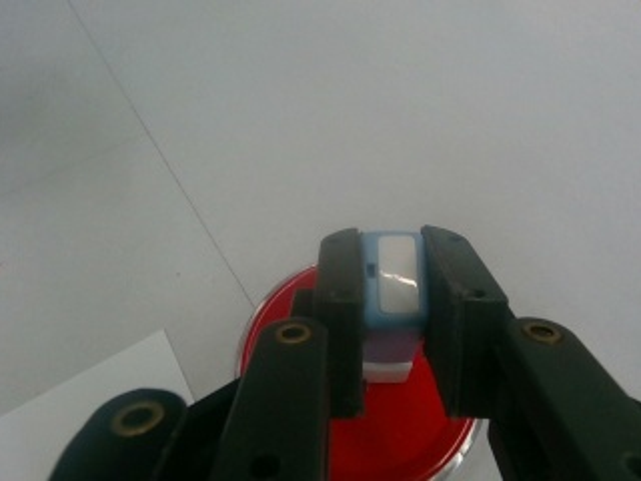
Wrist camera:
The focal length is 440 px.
(1) Depth to the surface at column 549, row 217, please.
a) 470 mm
b) 110 mm
c) 178 mm
d) 290 mm
Solution: c
(2) So how much further back is the surface at column 509, row 39 than the surface at column 433, row 265, then?
a) 99 mm
b) 159 mm
c) 254 mm
Solution: b
(3) depth of the surface at column 89, row 263
a) 182 mm
b) 111 mm
Solution: a
(4) Kindly provide the distance between the surface at column 509, row 39 and the surface at column 41, row 201.
a) 257 mm
b) 119 mm
Solution: a
(5) quick q: the surface at column 47, row 45 under 400 mm from the cam?
a) Yes
b) No
Solution: a
